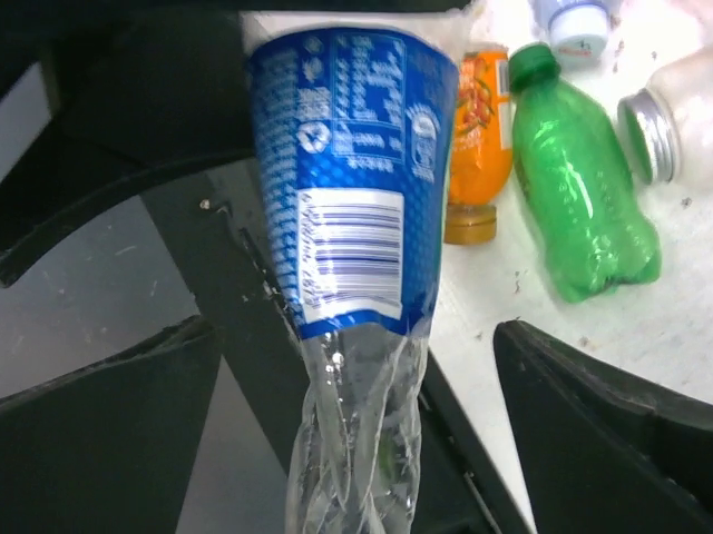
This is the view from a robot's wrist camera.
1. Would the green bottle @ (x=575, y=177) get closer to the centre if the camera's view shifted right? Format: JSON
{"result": "yes"}
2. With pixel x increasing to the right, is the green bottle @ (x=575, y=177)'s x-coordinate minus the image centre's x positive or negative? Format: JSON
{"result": "positive"}
